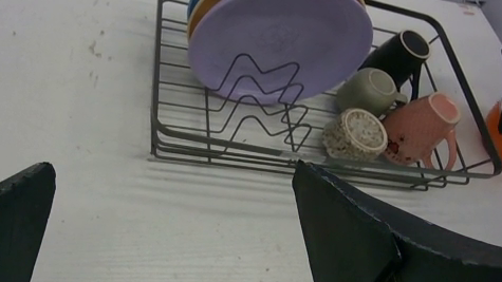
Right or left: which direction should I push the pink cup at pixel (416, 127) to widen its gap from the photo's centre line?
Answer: right
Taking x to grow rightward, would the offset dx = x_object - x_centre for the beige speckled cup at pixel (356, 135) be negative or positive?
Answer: positive
